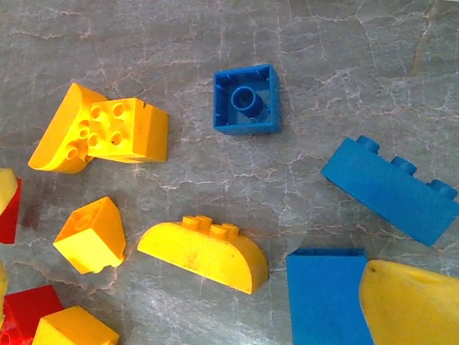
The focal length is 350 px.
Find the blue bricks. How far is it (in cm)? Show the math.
Position in the image: (391, 188)
Edge pixels: (376, 212), (410, 163)
Apparent span = √((410 − 376)² + (212 − 163)²) = 60 px
Real span ≈ 2.4 cm
Depth = focal length × real span / apparent span = 350 × 2.4 / 60 = 14.0 cm
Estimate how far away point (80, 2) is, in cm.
28.3
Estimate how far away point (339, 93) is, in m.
0.183
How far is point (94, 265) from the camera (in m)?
0.217
